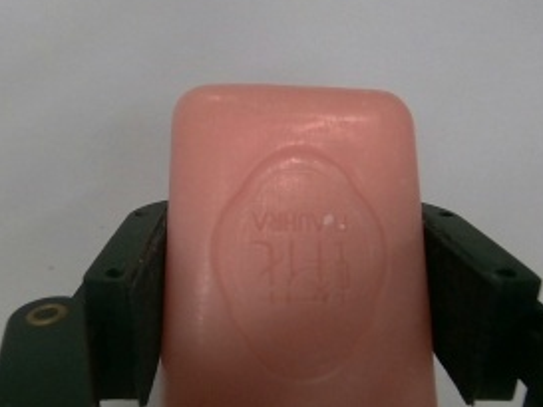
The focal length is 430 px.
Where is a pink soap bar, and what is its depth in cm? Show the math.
Location: (297, 354)
Edge pixels: (168, 266), (422, 266)
Span in pixels = 422 − 168 = 254 px
Real span ≈ 4.5 cm
Depth = focal length × real span ÷ span in pixels = 430 × 4.5 ÷ 254 = 7.6 cm
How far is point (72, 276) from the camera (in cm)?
12.5
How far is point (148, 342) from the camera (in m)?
0.073
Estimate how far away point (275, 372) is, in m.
0.070
